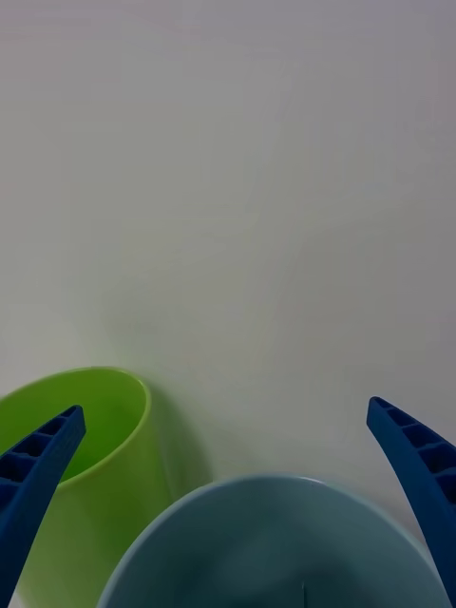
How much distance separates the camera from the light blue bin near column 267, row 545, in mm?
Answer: about 249 millimeters
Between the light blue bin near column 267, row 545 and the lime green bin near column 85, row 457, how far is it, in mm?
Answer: about 242 millimeters
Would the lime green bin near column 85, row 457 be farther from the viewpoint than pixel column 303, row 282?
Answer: yes
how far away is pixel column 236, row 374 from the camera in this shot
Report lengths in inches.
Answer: about 11.9 inches
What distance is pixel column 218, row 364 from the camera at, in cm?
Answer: about 30.9 centimeters
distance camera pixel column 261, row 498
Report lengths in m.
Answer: about 0.237 meters
